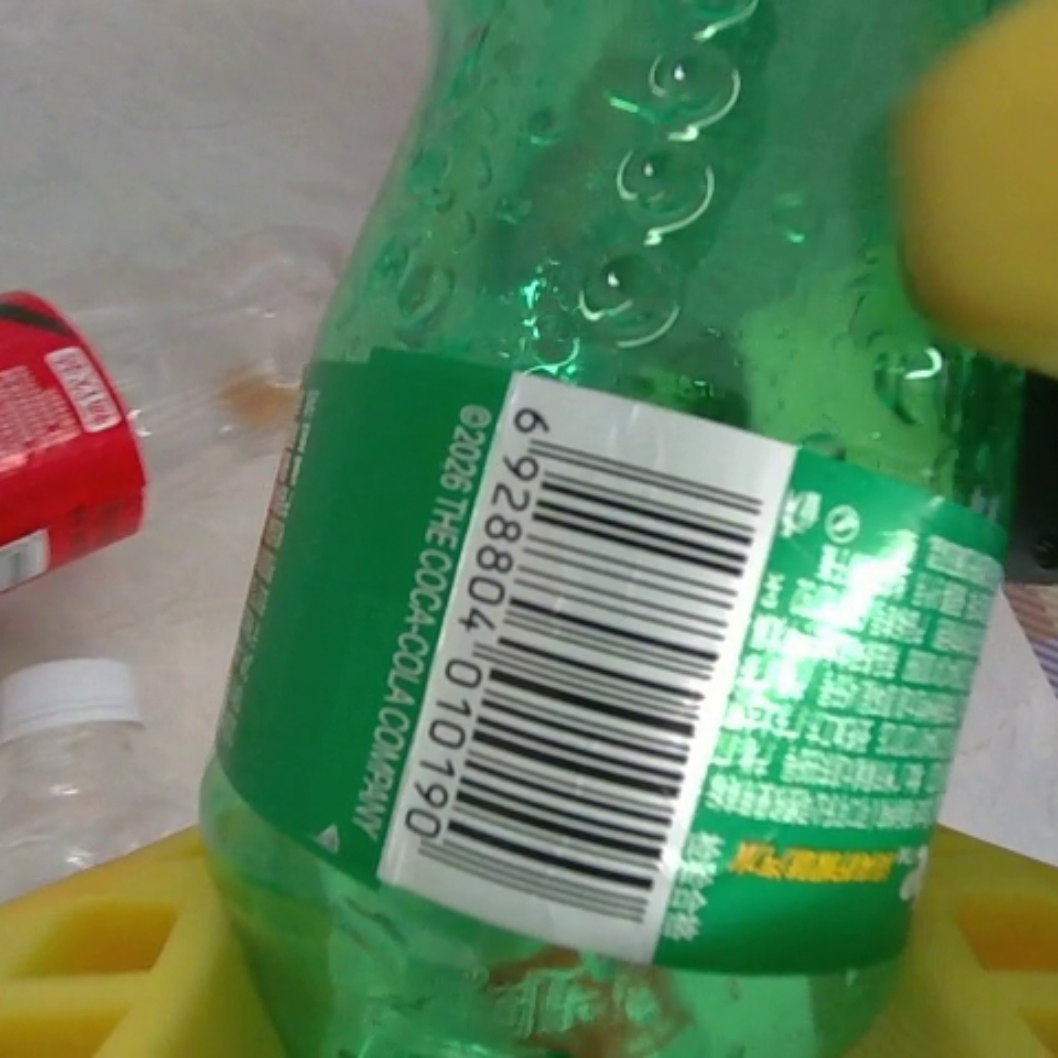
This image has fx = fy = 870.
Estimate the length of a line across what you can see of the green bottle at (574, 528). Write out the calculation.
Physical span ≈ 5.4 cm
Opposite edges: (267, 528), (1001, 528)
Apparent span = 1001 − 267 = 734 px
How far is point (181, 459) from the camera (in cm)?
28.8
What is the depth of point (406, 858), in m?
0.054
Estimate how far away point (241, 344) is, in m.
0.319
